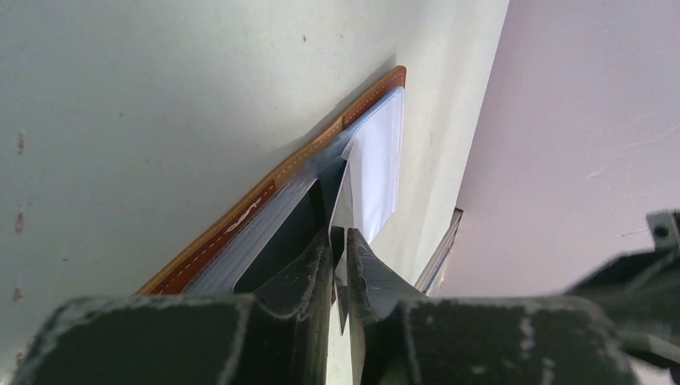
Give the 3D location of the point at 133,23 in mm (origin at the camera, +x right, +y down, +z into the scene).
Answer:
(-41, -33, 67)

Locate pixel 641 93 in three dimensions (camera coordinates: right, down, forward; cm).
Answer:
(35.9, -12.0, 40.9)

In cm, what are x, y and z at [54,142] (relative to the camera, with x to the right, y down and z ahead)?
(-5.3, -0.9, 6.2)

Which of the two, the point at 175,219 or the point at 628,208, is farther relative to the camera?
the point at 628,208

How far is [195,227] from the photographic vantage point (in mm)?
99

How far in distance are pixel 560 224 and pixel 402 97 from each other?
1.587ft

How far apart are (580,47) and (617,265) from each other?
1.222 feet

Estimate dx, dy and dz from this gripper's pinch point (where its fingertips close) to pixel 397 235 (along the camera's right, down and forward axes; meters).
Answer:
(0.050, 0.018, 0.149)

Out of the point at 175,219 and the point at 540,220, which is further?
the point at 540,220

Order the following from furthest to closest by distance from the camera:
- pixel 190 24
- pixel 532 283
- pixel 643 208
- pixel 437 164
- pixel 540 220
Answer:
1. pixel 532 283
2. pixel 540 220
3. pixel 643 208
4. pixel 437 164
5. pixel 190 24

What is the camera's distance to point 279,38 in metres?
0.103

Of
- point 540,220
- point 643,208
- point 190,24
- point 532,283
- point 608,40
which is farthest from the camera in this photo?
point 532,283

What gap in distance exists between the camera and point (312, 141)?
13.5 centimetres

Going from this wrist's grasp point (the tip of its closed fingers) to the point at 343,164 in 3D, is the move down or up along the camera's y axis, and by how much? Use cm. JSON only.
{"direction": "up", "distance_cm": 3.0}

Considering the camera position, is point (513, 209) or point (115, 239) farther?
point (513, 209)

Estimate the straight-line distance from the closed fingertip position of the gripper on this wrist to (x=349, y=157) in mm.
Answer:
34

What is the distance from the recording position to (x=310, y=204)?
0.134m

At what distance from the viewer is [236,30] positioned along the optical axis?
0.088 meters

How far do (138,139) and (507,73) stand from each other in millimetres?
508

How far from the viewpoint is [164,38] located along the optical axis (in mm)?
73

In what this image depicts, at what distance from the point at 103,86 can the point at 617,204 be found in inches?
23.71

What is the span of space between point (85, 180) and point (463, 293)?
0.744 m

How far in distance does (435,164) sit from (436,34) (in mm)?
138

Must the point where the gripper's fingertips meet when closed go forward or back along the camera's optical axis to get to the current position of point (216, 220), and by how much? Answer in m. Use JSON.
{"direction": "back", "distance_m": 0.043}

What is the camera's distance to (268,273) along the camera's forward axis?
0.120 meters

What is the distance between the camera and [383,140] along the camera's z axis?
0.584ft

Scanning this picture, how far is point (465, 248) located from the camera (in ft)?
2.161
